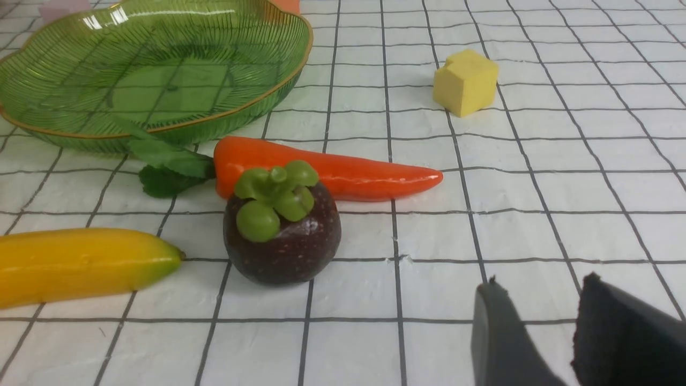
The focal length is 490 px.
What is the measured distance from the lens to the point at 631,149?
0.37 metres

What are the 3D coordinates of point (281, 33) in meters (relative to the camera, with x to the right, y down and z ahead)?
(-0.069, -0.162, 0.470)

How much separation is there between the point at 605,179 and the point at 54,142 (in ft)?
1.30

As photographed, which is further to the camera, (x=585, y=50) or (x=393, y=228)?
(x=585, y=50)

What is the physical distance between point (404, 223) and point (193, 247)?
0.441ft

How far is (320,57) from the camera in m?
0.48

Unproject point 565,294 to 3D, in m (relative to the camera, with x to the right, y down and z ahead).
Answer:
(0.120, 0.052, 0.276)

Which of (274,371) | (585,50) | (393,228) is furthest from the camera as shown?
(585,50)

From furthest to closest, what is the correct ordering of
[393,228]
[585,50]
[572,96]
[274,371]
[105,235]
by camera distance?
[585,50] → [572,96] → [393,228] → [105,235] → [274,371]

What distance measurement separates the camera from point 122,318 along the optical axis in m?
0.27

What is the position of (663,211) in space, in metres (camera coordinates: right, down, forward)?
(0.204, 0.006, 0.321)

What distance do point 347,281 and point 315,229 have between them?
1.82 inches

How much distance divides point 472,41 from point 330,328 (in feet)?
1.19

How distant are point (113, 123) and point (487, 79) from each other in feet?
1.01

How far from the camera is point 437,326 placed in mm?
261

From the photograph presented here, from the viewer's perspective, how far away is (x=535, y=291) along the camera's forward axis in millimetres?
278

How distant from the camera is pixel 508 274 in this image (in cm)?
28.7

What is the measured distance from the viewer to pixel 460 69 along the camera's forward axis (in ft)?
1.28

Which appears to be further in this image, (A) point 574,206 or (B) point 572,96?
(B) point 572,96

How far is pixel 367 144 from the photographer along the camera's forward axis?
0.38 meters

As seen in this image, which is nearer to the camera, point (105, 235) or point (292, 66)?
point (105, 235)

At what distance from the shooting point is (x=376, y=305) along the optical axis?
0.27 meters

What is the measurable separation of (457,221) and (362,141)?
0.11 meters
